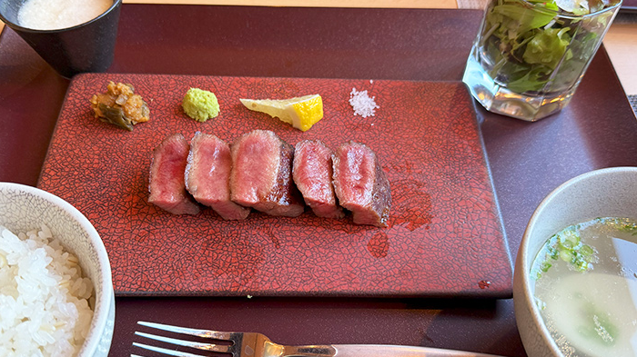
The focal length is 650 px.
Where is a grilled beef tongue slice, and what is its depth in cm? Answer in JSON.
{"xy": [212, 175], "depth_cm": 33.7}
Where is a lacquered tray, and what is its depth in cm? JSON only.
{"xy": [300, 245], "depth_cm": 32.7}
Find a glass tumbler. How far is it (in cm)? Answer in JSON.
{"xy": [537, 36], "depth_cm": 33.6}
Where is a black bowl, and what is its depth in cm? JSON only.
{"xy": [73, 38], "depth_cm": 37.1}
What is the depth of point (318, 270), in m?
0.318
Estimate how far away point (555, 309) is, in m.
0.267
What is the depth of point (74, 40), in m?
0.372
